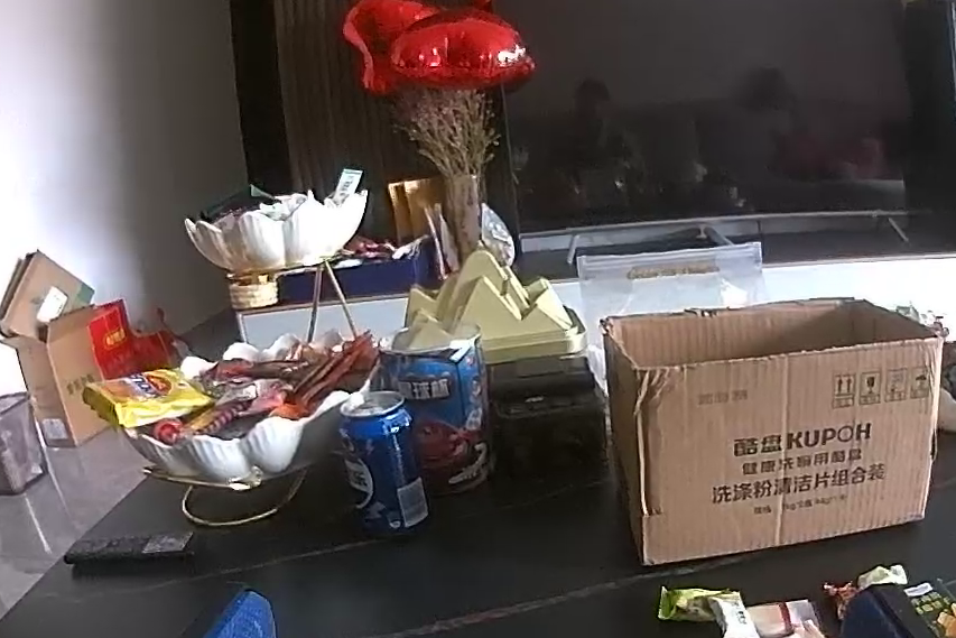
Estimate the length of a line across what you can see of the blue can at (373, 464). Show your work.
True span ≈ 5.8 cm
Endpoints: (346, 470), (415, 457)
Apparent span = √((415 - 346)² + (470 - 457)²) = 70 px
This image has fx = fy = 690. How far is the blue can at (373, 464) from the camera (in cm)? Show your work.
Distance = focal length × true span / apparent span = 690 × 5.8 / 70 = 57.2 cm
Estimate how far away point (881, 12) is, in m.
1.590
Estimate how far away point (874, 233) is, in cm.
180.1
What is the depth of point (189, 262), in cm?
305.8
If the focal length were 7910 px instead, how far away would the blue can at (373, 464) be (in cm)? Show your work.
Distance = focal length × true span / apparent span = 7910 × 5.8 / 70 = 655.4 cm
